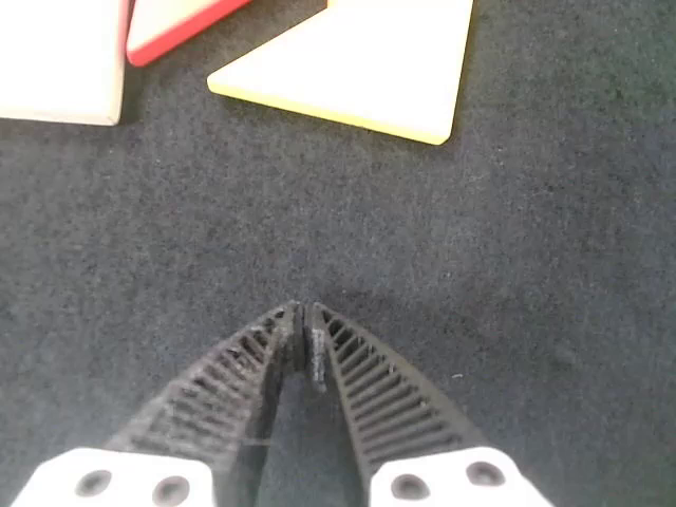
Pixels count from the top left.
<question>Depth to the spot at (181,182), please.</question>
<answer>Roughly 5.2 inches.</answer>
<question>Between the spot at (659,30) and the spot at (488,486), which is further from where the shot was taken?</question>
<answer>The spot at (659,30) is farther.</answer>
<question>Can you tell how far the spot at (189,148) is from the camera?</question>
<answer>5.2 inches or so.</answer>
<question>Find out if the spot at (141,164) is farther than 3.5 inches from the camera
True or false?</question>
<answer>True</answer>
